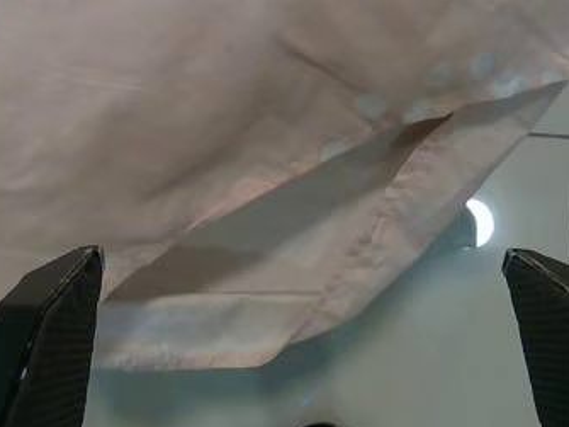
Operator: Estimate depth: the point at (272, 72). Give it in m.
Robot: Somewhere near 0.278m.
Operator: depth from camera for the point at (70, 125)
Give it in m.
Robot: Its depth is about 0.258m.
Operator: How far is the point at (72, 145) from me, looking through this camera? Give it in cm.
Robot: Somewhere near 26.0cm.
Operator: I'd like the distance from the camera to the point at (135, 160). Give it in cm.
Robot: Depth: 27.3cm.
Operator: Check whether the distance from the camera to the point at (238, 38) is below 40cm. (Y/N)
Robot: Y
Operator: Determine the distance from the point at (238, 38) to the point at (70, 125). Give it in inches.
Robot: roughly 2.9in
